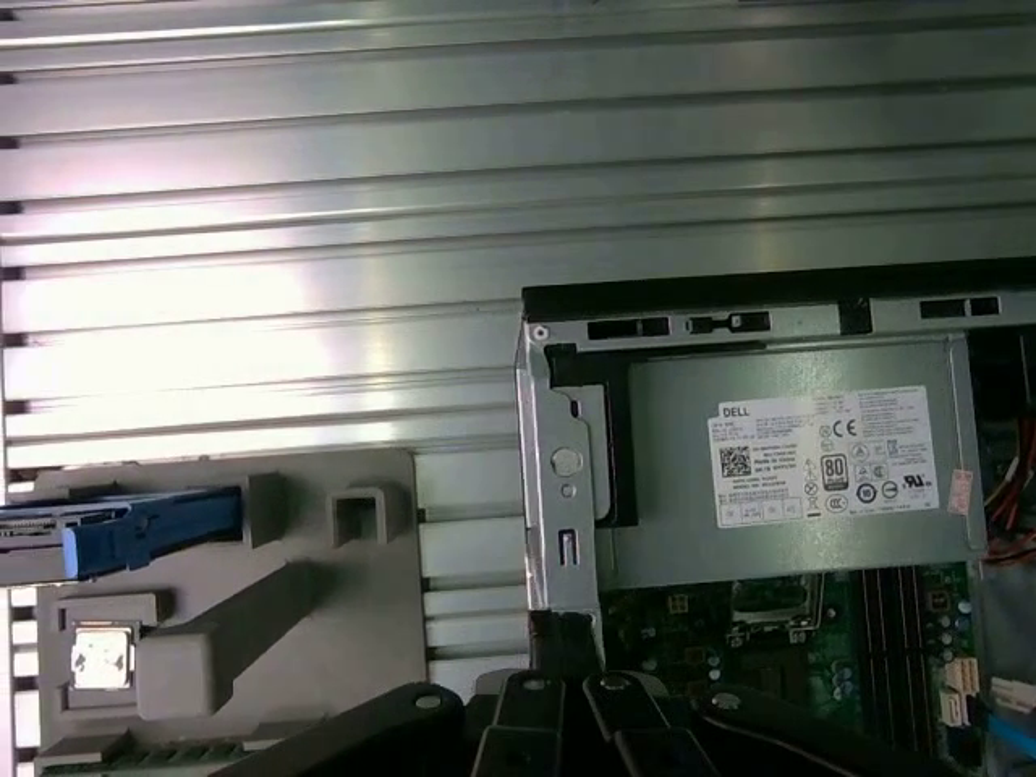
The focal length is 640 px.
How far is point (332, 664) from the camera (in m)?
0.361
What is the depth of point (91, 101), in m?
0.380
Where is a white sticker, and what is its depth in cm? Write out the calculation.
Location: (836, 454)
Opposite edges: (713, 466), (931, 446)
Size in pixels = √((931 − 713)² + (466 − 446)²) = 219 px
Real size ≈ 7.6 cm
Depth = focal length × real size ÷ size in pixels = 640 × 7.6 ÷ 219 = 22.2 cm
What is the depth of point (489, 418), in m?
0.374
